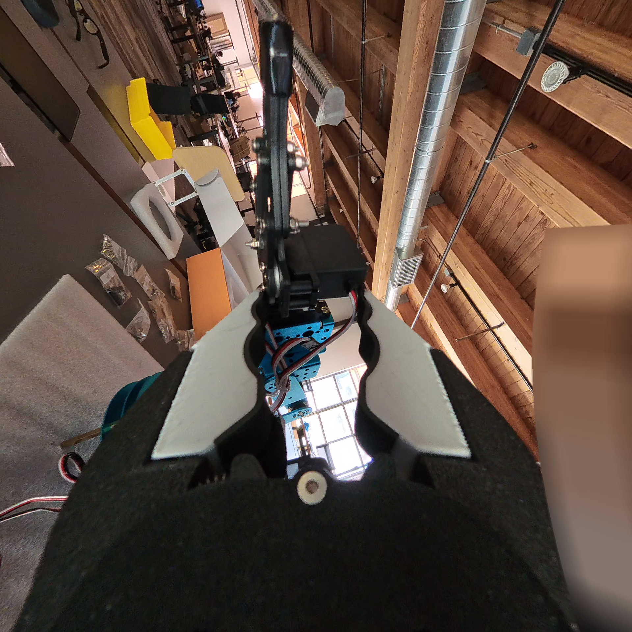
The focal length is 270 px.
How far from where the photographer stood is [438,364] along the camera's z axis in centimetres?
8.6

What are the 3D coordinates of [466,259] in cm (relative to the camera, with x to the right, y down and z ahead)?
(168.5, -63.7, 297.4)

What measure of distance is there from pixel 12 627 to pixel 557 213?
261.3 cm

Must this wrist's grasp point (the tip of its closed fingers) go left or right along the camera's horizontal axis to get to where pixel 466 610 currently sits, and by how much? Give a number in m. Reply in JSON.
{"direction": "right", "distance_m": 0.022}

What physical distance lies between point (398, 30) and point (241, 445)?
4.687 metres

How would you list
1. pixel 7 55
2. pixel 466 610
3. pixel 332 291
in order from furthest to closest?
pixel 7 55 → pixel 332 291 → pixel 466 610

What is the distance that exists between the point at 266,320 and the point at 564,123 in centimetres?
283.8

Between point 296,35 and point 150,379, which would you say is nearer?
point 150,379

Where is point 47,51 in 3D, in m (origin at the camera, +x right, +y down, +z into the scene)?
(-0.376, -0.370, 0.371)

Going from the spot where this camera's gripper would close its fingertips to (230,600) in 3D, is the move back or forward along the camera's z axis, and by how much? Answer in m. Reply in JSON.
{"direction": "back", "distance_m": 0.114}

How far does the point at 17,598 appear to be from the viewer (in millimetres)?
171

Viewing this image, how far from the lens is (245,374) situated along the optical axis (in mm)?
81

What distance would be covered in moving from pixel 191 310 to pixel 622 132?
221.9cm

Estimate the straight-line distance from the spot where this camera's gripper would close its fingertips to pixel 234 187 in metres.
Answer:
1.388

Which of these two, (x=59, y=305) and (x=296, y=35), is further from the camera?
(x=296, y=35)

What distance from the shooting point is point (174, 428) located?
0.066 meters

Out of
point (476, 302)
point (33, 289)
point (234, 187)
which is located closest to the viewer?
point (33, 289)

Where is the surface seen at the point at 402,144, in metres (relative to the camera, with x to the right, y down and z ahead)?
(0.894, -1.782, 2.753)

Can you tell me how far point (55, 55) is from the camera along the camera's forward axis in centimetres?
38.4

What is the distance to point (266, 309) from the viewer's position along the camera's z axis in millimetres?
126

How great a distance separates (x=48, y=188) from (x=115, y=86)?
1.325m

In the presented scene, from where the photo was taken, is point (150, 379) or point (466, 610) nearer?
point (466, 610)

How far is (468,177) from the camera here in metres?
2.884

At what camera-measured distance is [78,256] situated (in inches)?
12.20

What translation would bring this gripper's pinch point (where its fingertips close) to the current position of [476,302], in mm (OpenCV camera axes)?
(1802, -139, 2824)

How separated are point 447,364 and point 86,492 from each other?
0.097 metres

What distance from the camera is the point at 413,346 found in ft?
0.305
